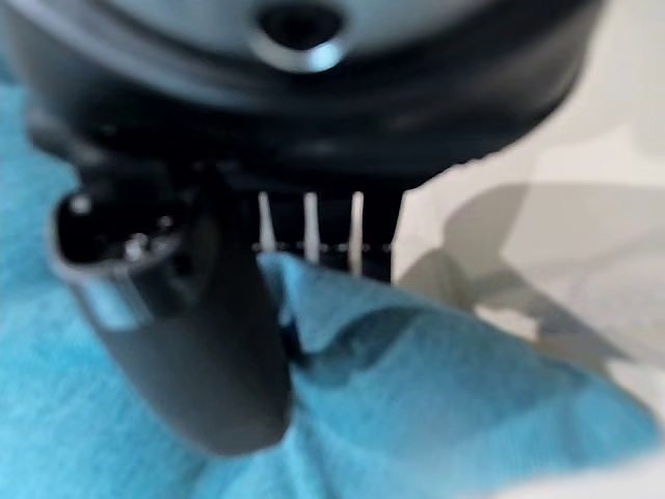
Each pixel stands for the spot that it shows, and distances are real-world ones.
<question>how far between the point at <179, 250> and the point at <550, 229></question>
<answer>around 19.8cm</answer>
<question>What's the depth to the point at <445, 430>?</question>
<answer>around 10.4cm</answer>
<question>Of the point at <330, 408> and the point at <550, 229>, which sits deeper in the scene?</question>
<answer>the point at <550, 229></answer>
